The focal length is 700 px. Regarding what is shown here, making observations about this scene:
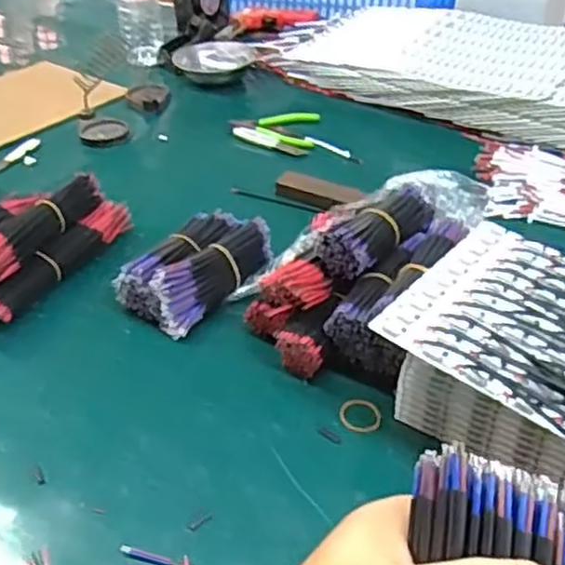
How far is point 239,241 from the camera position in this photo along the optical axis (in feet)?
2.291

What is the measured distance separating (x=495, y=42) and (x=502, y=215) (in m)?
0.406

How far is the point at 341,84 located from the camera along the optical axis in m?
1.061

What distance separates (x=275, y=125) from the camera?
100.3cm

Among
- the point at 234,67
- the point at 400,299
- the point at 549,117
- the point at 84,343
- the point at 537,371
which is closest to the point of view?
the point at 537,371

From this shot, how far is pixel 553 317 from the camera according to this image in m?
0.549

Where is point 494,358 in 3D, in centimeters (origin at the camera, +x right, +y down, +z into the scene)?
(15.0, 5.4, 50.9)

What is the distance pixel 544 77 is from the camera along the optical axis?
977 millimetres

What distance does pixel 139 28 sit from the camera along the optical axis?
3.961ft

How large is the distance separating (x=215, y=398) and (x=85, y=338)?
0.141 metres

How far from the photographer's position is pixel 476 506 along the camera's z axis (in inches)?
7.70

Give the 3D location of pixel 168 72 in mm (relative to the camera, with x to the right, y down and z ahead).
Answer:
(-191, -350, 1169)

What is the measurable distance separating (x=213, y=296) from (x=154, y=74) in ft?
2.087

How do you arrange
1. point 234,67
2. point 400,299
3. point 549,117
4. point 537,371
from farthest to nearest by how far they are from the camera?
1. point 234,67
2. point 549,117
3. point 400,299
4. point 537,371

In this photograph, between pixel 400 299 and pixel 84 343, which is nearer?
pixel 400 299

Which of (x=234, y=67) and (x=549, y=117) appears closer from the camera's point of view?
(x=549, y=117)

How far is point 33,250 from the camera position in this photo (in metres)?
0.671

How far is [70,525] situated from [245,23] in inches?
41.20

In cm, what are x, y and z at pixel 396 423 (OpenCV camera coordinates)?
(9.2, 11.5, 57.6)

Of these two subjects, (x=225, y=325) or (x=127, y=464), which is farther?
(x=225, y=325)

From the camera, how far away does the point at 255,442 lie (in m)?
0.556

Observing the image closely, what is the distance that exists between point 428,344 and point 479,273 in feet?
0.348

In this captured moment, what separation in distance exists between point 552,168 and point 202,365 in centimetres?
49.7
